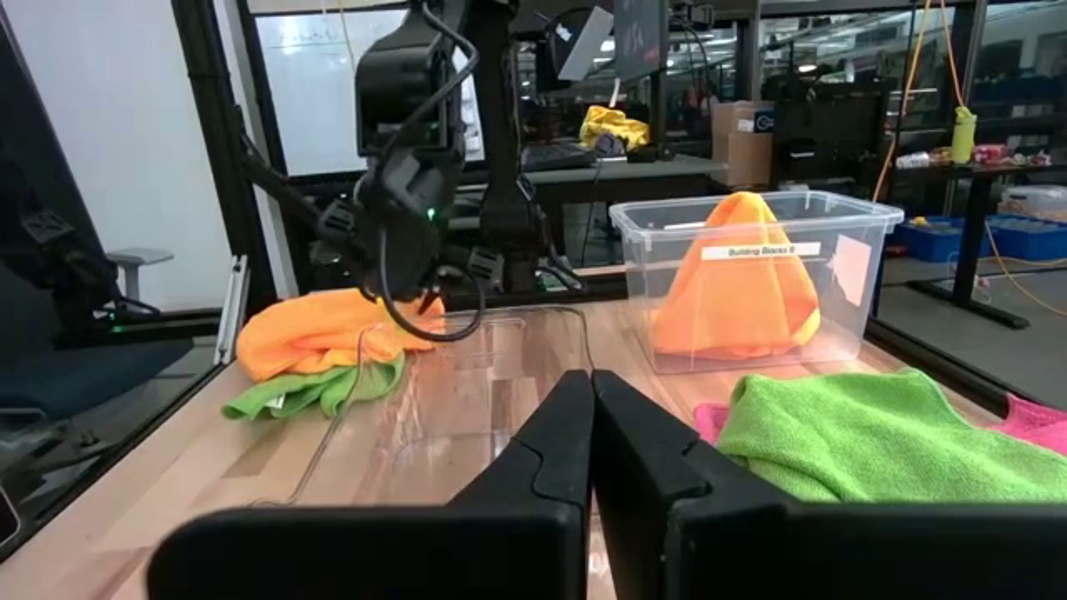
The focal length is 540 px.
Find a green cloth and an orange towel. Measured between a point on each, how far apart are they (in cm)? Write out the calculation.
Green cloth: pixel (851, 439), depth ≈ 35.0 cm
Orange towel: pixel (739, 310), depth ≈ 51.2 cm
Difference across the image ≈ 8.2 cm
Depth difference = 51.2 − 35.0 = 16.2 cm
Distance = √(difference across the image² + depth difference²) = √(8.2² + 16.2²) = 18.2 cm
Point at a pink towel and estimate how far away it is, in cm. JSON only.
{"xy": [1036, 424], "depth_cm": 38.4}
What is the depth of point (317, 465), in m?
0.435
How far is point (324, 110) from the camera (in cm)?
336.6
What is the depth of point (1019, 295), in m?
2.973
